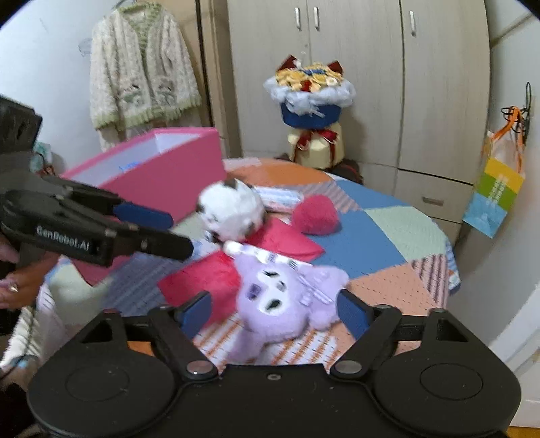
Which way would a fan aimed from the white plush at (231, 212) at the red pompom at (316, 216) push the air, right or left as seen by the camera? right
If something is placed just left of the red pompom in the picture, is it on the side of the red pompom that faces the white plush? yes
